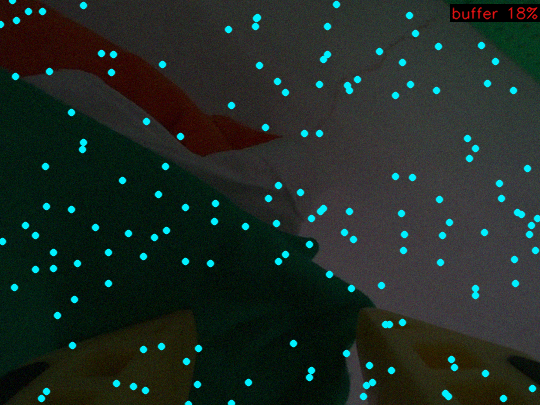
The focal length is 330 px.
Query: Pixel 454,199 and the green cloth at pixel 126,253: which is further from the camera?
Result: pixel 454,199
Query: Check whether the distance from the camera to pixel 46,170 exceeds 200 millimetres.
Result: no
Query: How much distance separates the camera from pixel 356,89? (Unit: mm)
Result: 171 millimetres
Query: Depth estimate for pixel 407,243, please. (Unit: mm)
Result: 182 millimetres
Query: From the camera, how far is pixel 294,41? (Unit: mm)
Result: 163 millimetres
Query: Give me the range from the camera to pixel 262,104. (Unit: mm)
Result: 162 millimetres
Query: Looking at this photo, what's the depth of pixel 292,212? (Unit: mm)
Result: 112 millimetres
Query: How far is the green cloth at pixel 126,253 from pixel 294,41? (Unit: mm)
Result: 132 millimetres
